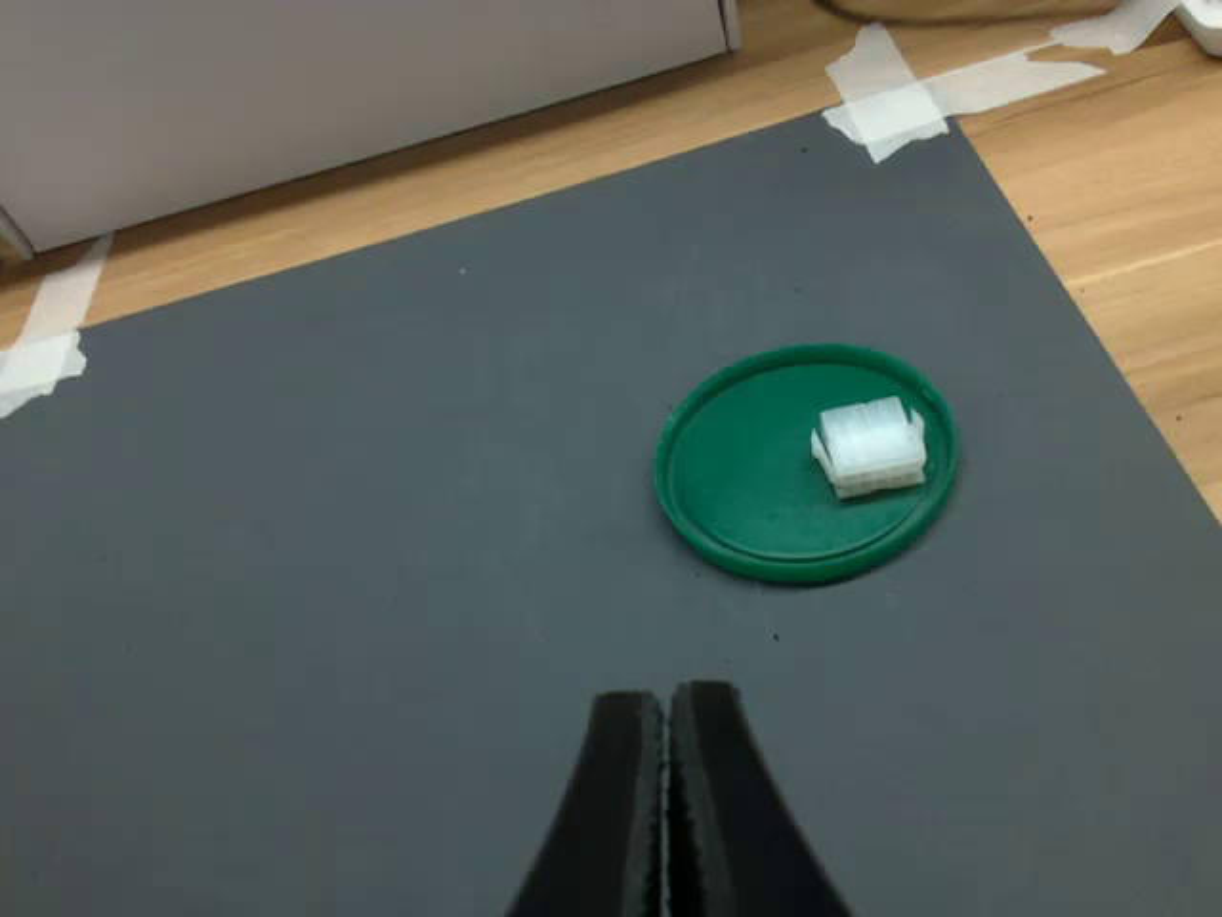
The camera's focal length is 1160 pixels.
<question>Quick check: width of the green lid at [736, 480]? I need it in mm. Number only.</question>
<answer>85</answer>
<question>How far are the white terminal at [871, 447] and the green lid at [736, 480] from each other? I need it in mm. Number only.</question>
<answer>40</answer>
